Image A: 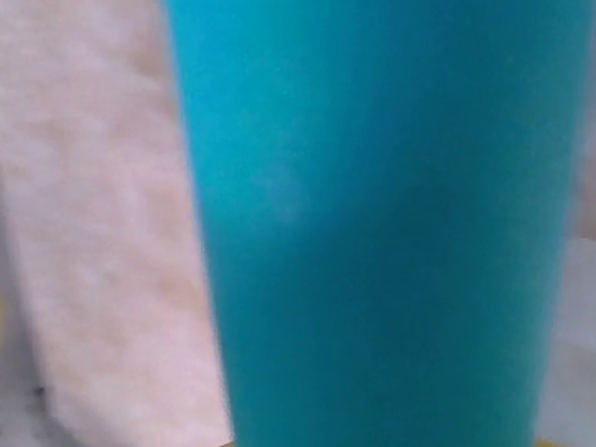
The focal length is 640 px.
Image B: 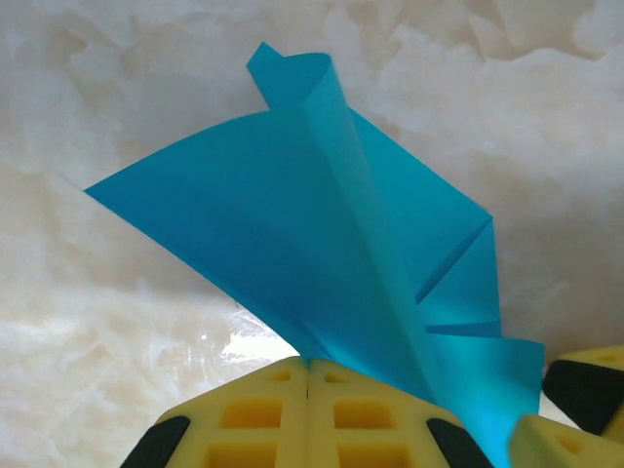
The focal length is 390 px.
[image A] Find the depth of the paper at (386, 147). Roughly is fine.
roughly 44 mm
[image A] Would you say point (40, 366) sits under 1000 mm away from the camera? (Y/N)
Y
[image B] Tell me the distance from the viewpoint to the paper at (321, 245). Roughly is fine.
roughly 121 mm
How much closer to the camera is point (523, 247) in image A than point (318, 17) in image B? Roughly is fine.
73 mm
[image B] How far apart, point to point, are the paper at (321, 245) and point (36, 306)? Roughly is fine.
roughly 110 mm
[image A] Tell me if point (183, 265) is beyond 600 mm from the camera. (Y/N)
N
